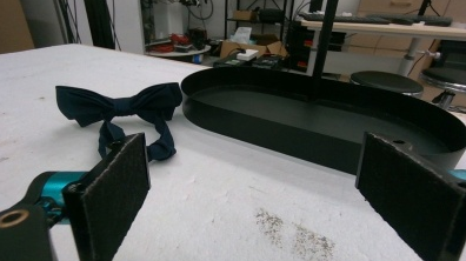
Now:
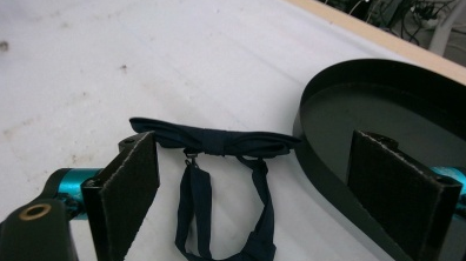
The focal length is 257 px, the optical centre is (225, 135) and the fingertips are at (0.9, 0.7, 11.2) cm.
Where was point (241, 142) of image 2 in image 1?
[142, 96]
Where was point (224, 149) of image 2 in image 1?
[130, 107]
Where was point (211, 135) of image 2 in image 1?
[120, 101]
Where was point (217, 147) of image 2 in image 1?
[125, 107]
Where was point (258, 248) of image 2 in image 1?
[161, 141]
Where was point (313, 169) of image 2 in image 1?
[199, 116]
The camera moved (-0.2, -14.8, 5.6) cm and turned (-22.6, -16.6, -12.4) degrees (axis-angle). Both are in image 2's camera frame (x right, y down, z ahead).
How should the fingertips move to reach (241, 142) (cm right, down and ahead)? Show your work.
Match in image 1: (142, 96)
Lens distortion: small
Corrected for the turn = (142, 96) rotated by (22.6, 16.6, 12.4) degrees = (236, -27)
Shift in y = -27 - 142 = -169 px
Pixels from centre = -27 - 135 = -162 px
Depth = (focal length × move down - pixels from centre × move ahead) / shift = (257 × (-14.8) - (-162) × 5.6) / (-169) = (-3803.6 - (-907.2)) / (-169) = -2896.4 / (-169) = 17.1 cm
Right of the camera = (x - centre x) × depth / focal length = (241 - 225) × 17.1 / 257 = 1.1 cm
Down from the camera = (y - centre y) × depth / focal length = (142 - 135) × 17.1 / 257 = 0.5 cm
From the fingertips = (right, down, depth) - fingertips = (1.1, 0.5, 17.1) - (0.9, 0.7, 11.2) = (0.2, -0.2, 5.9) cm
Between the fingers? no
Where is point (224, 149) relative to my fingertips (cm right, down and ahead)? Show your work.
Match in image 1: (130, 107)
Lens distortion: small
Corrected for the turn = (130, 107) rotated by (22.6, 16.6, 12.4) degrees = (222, -15)
Shift in y = -15 - 149 = -164 px
Pixels from centre = -15 - 135 = -150 px
Depth = (focal length × move down - pixels from centre × move ahead) / shift = (257 × (-14.8) - (-150) × 5.6) / (-164) = (-3803.6 - (-840)) / (-164) = -2963.6 / (-164) = 18.1 cm
Right of the camera = (x - centre x) × depth / focal length = (224 - 225) × 18.1 / 257 = -0.1 cm
Down from the camera = (y - centre y) × depth / focal length = (149 - 135) × 18.1 / 257 = 1.0 cm
From the fingertips = (right, down, depth) - fingertips = (-0.1, 1.0, 18.1) - (0.9, 0.7, 11.2) = (-1.0, 0.3, 6.9) cm
Between the fingers? no
